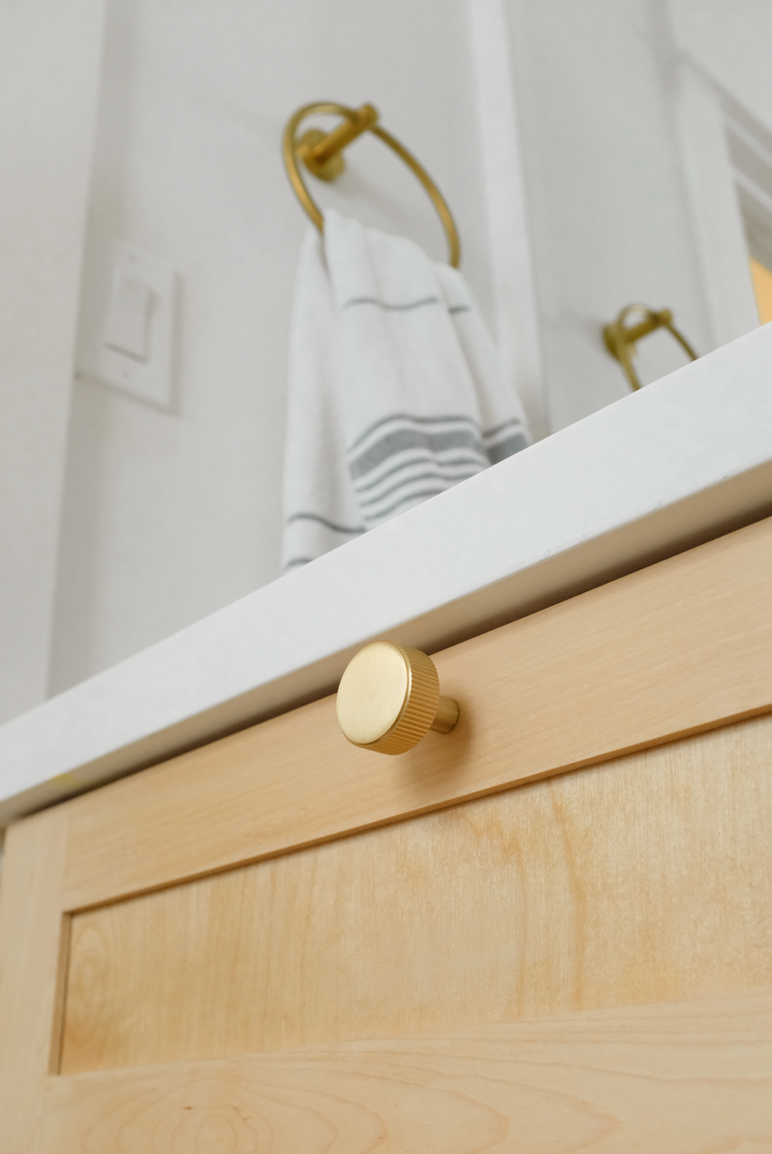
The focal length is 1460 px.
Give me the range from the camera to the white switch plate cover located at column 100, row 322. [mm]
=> 1033 millimetres.
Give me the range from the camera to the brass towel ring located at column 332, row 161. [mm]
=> 1224 millimetres.
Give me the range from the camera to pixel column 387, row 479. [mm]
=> 1016 millimetres.
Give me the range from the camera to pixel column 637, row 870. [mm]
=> 593 millimetres.
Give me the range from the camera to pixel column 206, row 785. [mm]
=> 704 millimetres.
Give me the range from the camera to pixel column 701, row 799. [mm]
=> 587 millimetres.
